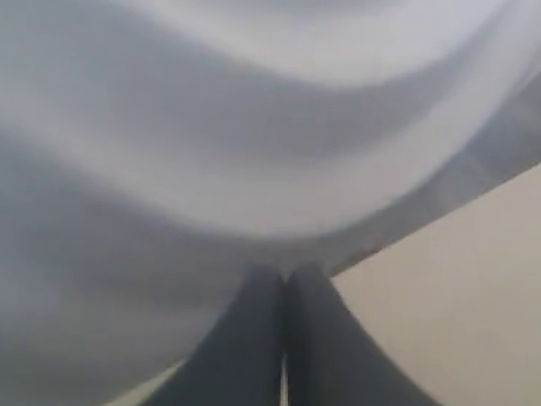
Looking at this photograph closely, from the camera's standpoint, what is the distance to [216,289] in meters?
1.190

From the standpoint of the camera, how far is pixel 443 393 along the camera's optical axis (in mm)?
691

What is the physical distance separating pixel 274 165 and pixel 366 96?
7.55 inches

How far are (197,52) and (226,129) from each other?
136 mm

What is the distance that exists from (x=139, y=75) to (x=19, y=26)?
0.546ft

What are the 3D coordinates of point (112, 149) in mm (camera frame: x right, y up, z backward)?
(-224, 76, -1010)

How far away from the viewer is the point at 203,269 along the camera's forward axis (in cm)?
116.5

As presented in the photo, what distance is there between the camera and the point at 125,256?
111.5 centimetres

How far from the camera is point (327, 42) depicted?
108.3 centimetres

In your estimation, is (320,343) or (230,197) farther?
(230,197)

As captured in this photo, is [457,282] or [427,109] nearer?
[457,282]

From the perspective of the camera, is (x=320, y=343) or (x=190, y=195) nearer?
(x=320, y=343)

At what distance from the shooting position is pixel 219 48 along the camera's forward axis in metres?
0.987

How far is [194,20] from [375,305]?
1.471ft

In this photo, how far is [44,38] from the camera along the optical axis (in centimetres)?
89.9

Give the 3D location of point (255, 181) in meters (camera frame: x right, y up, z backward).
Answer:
(-0.024, 0.034, -1.126)

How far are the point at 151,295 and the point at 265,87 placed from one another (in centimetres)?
38.1

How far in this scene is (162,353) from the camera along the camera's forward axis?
3.898 feet

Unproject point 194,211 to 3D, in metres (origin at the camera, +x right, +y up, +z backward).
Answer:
(-0.117, -0.013, -1.103)

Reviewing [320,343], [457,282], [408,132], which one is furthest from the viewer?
[408,132]

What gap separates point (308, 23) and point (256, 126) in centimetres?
17.5

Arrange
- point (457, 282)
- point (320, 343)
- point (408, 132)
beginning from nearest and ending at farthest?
point (320, 343)
point (457, 282)
point (408, 132)

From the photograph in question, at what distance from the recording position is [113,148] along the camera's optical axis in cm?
101.1
